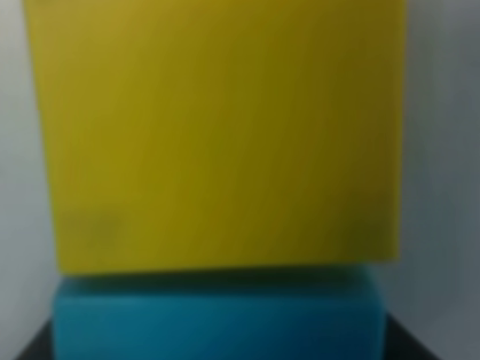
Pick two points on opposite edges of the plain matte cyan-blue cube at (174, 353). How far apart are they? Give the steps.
Actual size ≈ 4.3 cm
Endpoints: (54, 353), (382, 353)
Size in pixels = 382 − 54 = 328 px
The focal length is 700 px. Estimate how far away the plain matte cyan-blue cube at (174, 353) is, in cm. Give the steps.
Depth = focal length × actual size ÷ size in pixels = 700 × 4.3 ÷ 328 = 9.2 cm
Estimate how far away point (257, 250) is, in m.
0.084
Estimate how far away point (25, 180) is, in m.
0.118
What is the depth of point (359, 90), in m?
0.081
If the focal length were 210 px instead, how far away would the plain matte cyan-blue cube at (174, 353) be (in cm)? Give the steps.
Depth = focal length × actual size ÷ size in pixels = 210 × 4.3 ÷ 328 = 2.8 cm
